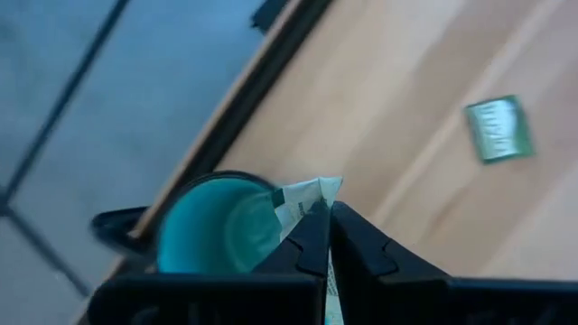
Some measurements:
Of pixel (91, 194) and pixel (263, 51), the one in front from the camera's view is pixel (263, 51).
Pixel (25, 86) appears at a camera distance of 1.513 m.
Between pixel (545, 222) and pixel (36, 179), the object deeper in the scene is pixel (36, 179).
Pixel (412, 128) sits 0.251 m from the camera.
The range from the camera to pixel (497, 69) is 0.239 m.
